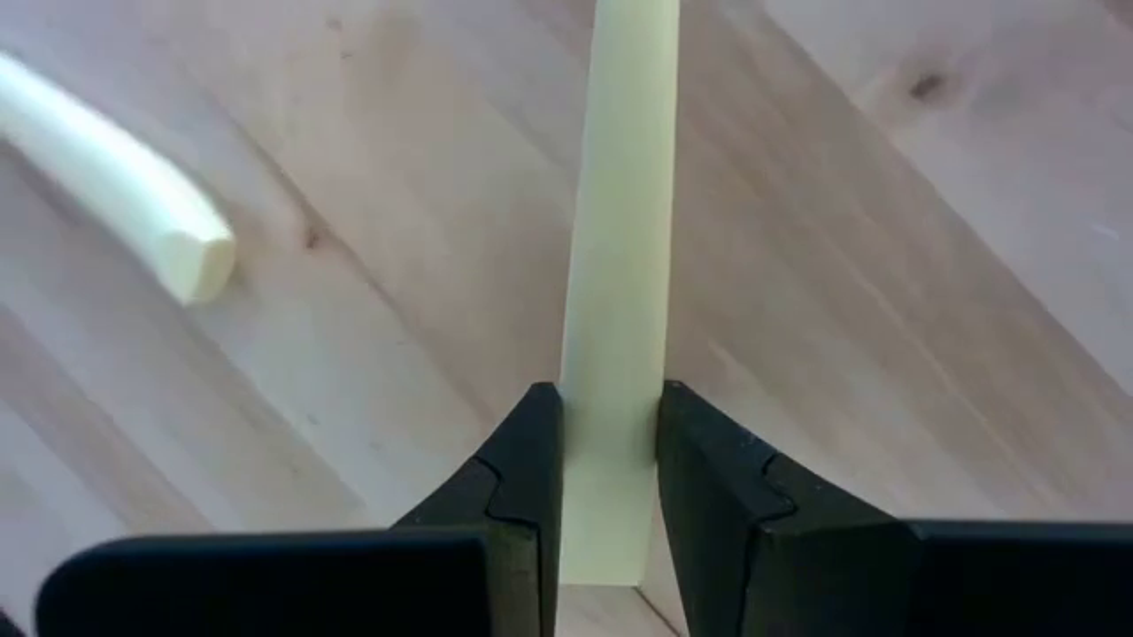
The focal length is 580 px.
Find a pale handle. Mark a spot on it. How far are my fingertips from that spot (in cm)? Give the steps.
Where the fingertips would meet: at (619, 413), depth ≈ 10.9 cm
Pale handle: at (131, 188), depth ≈ 12.8 cm
Ahead = object depth − fingertip depth = 12.8 − 10.9 = 1.9 cm
Right of the fingertips ≈ -10.8 cm
Down from the fingertips ≈ -4.7 cm
Distance = √(ahead² + right² + down²) = √(1.9² + (-10.8)² + (-4.7)²) = 11.9 cm
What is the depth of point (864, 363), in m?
0.103
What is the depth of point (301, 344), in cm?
13.3
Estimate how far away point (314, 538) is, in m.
0.035
